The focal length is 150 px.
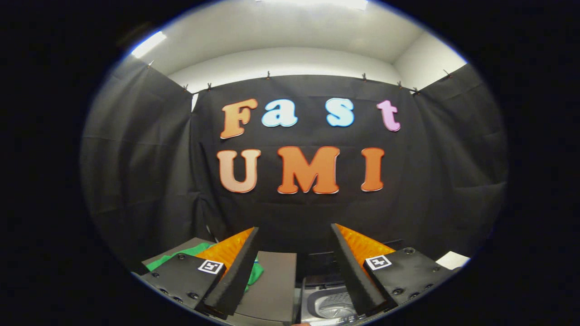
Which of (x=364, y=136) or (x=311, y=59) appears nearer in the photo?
(x=364, y=136)

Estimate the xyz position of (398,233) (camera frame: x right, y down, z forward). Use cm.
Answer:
(82.2, 58.1, 84.0)

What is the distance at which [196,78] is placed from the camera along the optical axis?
109.3 cm

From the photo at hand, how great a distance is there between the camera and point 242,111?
100.4cm

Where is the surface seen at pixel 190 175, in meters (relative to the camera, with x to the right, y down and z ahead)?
(-0.813, 0.055, 0.969)

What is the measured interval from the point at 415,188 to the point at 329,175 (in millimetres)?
715

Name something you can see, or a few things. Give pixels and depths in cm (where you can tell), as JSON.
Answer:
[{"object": "black cloth wall", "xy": [136, 158]}, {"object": "washing machine", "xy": [333, 303]}, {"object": "clothes", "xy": [197, 249], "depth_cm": 35.1}]

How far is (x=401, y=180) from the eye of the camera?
0.86 metres

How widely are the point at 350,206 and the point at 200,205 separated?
1134mm

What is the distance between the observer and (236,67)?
3.563 feet

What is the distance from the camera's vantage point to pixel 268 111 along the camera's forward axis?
3.228 ft

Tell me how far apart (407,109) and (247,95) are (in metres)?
1.35

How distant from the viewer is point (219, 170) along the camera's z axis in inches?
39.66

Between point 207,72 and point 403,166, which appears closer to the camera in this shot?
point 403,166

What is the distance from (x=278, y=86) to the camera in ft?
3.28

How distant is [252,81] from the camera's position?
3.361 feet

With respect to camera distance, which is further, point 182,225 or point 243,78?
point 243,78

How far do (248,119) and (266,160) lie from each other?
37.9cm
